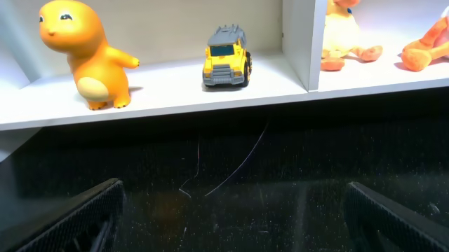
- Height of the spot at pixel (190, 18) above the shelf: 7.4 cm
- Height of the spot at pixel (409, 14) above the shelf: 3.8 cm
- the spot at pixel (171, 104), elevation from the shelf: 0.0 cm
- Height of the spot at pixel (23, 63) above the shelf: 3.9 cm
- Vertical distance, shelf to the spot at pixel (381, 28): 2.2 cm
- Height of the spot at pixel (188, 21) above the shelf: 6.8 cm
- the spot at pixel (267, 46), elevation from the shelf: 0.0 cm
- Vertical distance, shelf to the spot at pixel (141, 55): 1.9 cm
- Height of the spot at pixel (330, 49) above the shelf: 2.7 cm
